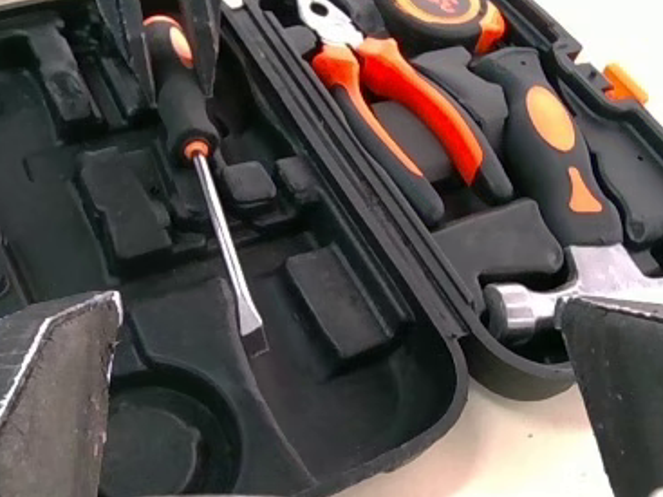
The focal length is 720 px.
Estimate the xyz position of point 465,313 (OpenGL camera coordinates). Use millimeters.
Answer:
(45, -22, -245)

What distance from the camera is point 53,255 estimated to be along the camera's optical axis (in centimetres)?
25.9

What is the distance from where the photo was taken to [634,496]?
0.083m

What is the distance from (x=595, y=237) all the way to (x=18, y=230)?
21.9cm

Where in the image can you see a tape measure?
(439,0)

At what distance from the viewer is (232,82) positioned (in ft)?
1.035

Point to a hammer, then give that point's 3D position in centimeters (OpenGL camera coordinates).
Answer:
(573, 208), at (9.5, 1.5, -28.7)

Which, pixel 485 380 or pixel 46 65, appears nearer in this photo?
pixel 485 380

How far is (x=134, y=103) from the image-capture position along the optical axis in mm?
303

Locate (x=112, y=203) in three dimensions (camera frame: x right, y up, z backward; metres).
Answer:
(-0.078, 0.016, -0.256)

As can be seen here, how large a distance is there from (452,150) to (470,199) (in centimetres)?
2.2

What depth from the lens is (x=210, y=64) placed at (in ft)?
0.946

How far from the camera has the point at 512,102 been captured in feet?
1.059

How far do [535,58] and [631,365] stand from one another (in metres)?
0.286

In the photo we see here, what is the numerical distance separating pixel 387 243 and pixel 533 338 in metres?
0.062

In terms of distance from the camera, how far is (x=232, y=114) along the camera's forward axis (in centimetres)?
30.1

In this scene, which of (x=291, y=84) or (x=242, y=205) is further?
(x=291, y=84)

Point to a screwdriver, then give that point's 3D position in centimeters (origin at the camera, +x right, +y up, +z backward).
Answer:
(199, 159), at (-4.9, 3.3, -26.9)

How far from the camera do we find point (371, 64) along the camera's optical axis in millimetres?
327
